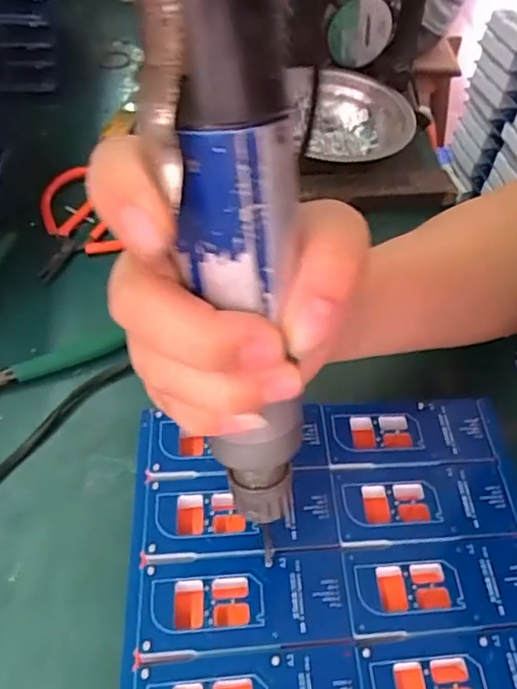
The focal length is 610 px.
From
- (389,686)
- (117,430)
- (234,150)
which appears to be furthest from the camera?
(117,430)

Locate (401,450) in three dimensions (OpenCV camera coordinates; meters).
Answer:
(0.075, 0.056, 0.310)

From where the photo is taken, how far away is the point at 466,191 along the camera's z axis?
718mm

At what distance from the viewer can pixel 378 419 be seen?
0.322 metres

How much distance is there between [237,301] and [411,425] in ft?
0.576

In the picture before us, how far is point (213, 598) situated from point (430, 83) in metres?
1.381

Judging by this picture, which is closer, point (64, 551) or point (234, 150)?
point (234, 150)

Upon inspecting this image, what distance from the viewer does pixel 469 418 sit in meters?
0.324

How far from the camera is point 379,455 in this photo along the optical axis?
12.10 inches

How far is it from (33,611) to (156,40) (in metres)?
0.238

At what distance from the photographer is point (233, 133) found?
0.155 m

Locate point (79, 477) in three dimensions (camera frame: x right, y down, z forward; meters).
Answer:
(-0.090, 0.069, 0.317)

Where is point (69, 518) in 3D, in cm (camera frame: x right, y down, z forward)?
(-9.1, 8.5, 30.2)

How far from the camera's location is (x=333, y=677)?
239 mm

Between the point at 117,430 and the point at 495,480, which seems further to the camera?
the point at 117,430

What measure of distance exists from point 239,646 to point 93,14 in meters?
0.704

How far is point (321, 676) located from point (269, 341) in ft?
0.490

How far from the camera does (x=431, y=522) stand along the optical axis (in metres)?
0.284

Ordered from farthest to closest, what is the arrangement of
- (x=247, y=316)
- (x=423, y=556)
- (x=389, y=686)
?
(x=423, y=556) > (x=389, y=686) > (x=247, y=316)

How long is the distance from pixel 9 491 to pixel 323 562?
0.159 metres

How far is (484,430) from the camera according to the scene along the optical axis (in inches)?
12.54

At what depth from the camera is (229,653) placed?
0.245 metres

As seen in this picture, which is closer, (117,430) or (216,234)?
(216,234)
